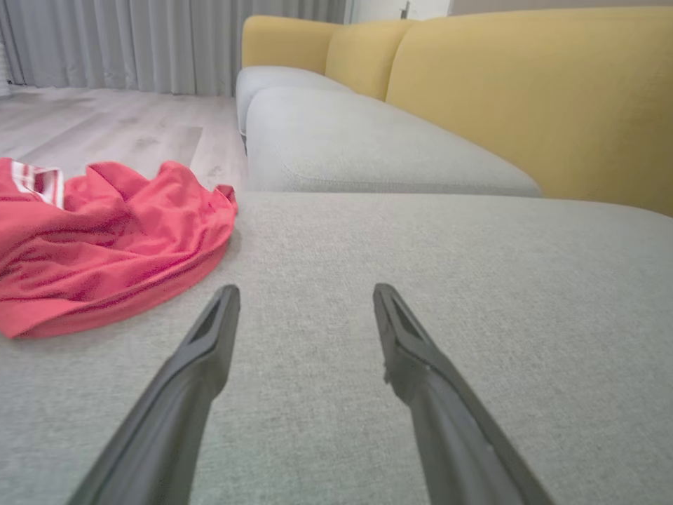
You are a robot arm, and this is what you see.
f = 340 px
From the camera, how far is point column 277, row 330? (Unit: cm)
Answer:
Estimated at 19.5 cm.
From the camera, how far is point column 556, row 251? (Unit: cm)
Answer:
Estimated at 33.3 cm.
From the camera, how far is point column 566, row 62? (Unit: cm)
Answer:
Estimated at 75.6 cm.
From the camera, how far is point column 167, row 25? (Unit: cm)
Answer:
Estimated at 292.0 cm.
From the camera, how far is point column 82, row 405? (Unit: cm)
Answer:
Estimated at 14.0 cm.
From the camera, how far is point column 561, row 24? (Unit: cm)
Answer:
Estimated at 79.4 cm.
